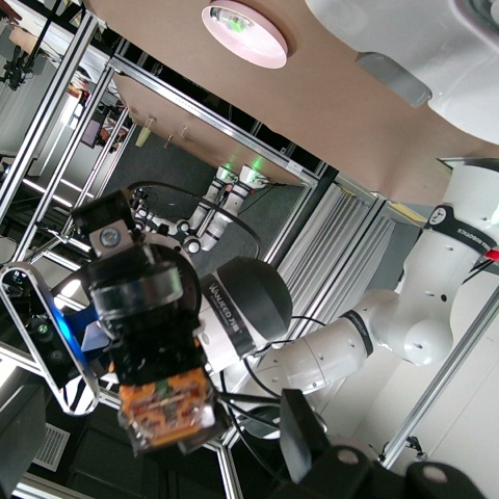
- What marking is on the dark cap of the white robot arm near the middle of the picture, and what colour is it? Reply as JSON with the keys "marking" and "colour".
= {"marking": "lettering", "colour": "white"}
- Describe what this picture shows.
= A tilted view of a robotics workspace with white robot arms, a black gripper assembly with orange parts, metal framing, and a brown table holding a pink round dish.
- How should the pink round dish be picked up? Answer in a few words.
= Gently by its rim, kept level
